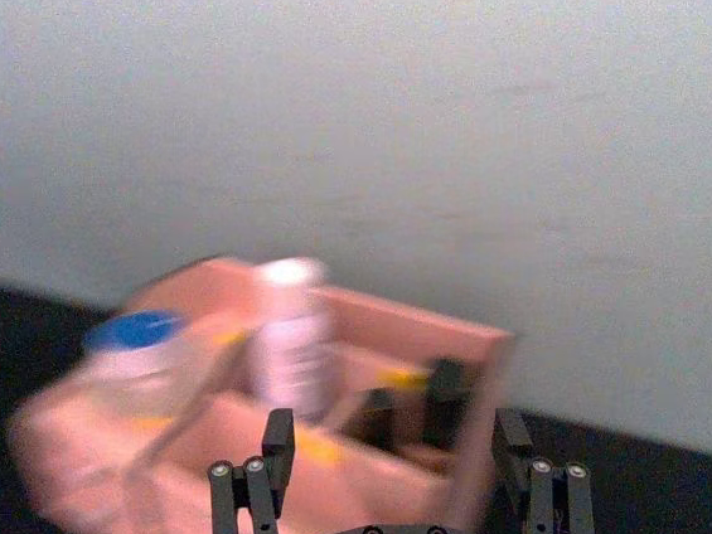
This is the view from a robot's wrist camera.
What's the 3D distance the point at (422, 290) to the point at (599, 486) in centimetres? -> 21.4 cm
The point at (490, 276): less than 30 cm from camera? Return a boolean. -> False
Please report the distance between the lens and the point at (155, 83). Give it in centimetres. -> 49.3 cm
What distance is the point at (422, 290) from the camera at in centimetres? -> 46.3 cm
